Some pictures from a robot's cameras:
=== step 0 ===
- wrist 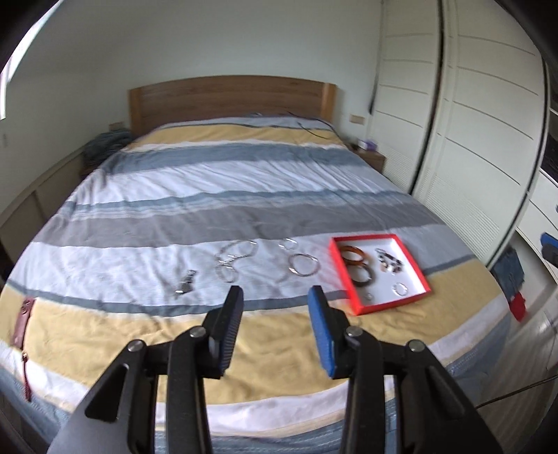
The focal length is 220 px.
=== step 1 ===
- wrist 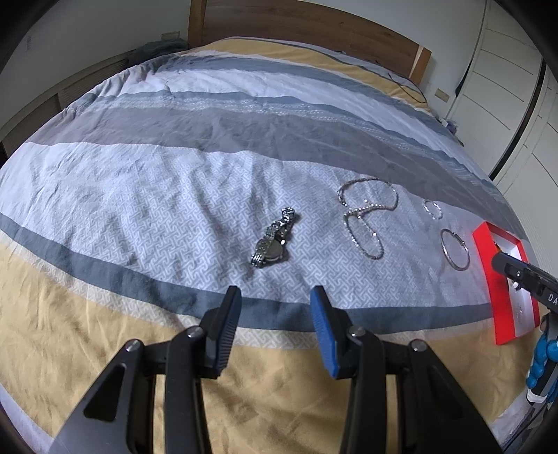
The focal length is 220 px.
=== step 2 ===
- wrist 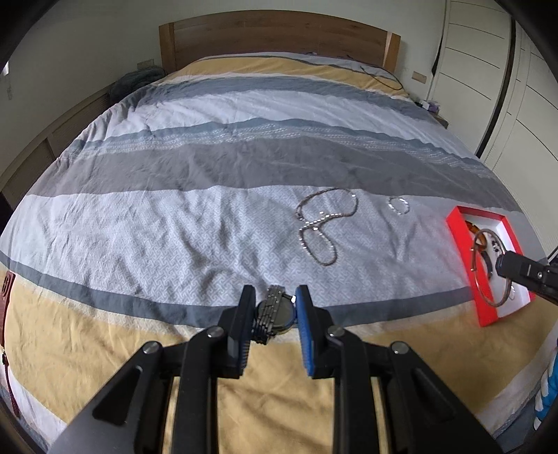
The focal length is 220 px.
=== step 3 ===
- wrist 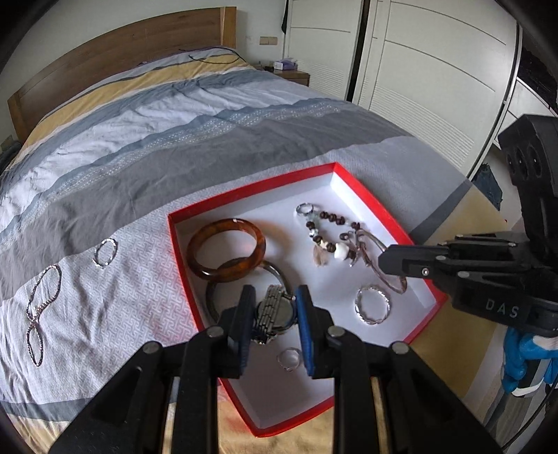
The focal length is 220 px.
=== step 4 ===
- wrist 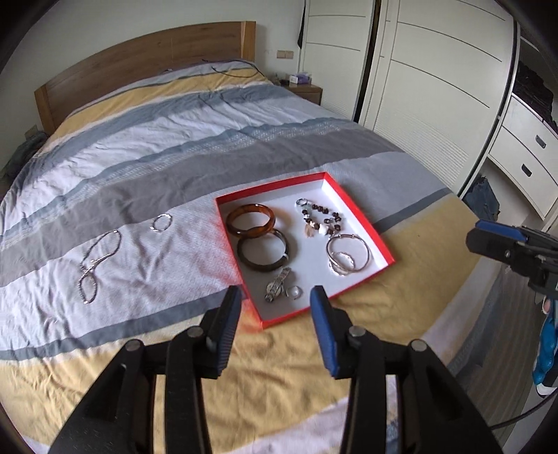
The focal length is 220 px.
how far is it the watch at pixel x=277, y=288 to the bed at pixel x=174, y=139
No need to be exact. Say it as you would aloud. Fifty-two centimetres.
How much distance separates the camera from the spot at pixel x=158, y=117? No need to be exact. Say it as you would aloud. Sixty-seven centimetres.
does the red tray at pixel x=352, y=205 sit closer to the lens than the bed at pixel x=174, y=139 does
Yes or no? Yes.
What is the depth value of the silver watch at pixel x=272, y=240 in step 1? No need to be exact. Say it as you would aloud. Eighteen centimetres.
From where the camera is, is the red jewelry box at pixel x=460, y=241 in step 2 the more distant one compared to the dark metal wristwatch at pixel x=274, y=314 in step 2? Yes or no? Yes.
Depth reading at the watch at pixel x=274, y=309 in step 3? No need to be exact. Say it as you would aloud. Eleven centimetres.
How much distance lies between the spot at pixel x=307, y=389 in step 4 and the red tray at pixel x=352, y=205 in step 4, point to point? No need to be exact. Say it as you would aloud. Twenty-eight centimetres.
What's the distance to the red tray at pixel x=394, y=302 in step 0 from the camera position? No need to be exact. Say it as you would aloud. Thirty-eight centimetres.
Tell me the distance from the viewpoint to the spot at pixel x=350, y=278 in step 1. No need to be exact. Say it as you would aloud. Seventeen centimetres.
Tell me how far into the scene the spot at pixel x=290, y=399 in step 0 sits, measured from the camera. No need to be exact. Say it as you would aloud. Twenty-five centimetres.
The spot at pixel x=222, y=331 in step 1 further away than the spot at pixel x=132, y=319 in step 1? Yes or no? No.
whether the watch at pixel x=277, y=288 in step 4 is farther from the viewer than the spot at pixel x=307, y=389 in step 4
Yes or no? Yes.
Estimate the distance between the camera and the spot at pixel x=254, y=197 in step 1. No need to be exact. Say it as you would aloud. Twenty-one centimetres.
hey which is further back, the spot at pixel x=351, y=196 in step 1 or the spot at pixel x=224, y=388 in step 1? The spot at pixel x=351, y=196 in step 1.
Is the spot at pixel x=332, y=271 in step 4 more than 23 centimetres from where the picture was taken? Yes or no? Yes.
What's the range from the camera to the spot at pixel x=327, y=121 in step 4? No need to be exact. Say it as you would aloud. Sixty-four centimetres.
